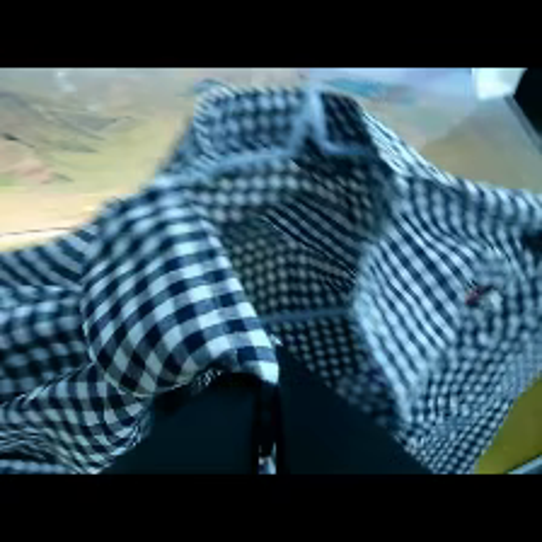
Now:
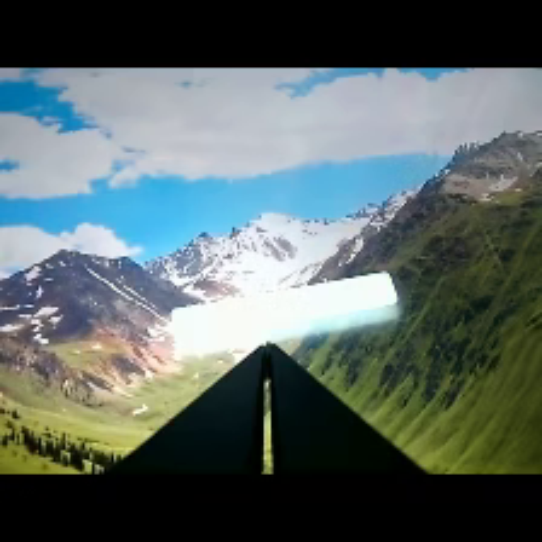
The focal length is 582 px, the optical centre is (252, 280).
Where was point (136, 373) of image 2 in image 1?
out of view
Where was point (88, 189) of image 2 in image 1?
out of view
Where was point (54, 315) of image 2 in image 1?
out of view
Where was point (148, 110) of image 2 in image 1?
out of view
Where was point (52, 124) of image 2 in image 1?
out of view
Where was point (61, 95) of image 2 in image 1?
out of view
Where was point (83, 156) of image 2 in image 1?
out of view
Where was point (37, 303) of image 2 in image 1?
out of view
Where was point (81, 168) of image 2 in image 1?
out of view
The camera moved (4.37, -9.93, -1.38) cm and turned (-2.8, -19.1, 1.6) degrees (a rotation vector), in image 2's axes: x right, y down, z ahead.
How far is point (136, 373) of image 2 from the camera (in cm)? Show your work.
Same point in image 1: out of view, so can't triangulate
Depth by eye ≈ 52.8 cm
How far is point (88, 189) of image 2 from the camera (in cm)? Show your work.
Same point in image 1: out of view, so can't triangulate
Depth by eye ≈ 59.3 cm
